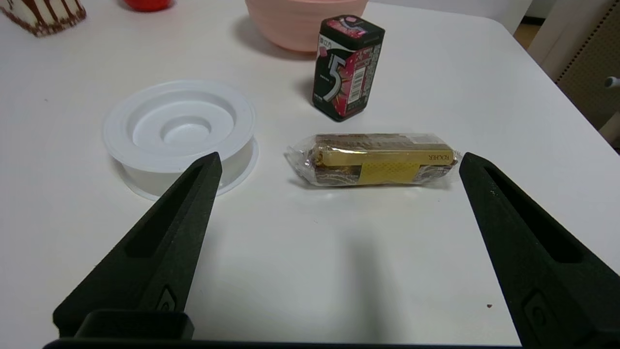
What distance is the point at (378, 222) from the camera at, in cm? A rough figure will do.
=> 22 cm
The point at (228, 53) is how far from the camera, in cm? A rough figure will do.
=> 37 cm
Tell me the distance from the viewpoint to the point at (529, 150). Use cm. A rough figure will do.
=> 30 cm
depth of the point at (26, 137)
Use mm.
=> 248 mm
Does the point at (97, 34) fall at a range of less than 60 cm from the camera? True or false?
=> True
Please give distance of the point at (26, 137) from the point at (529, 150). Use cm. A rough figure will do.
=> 44 cm
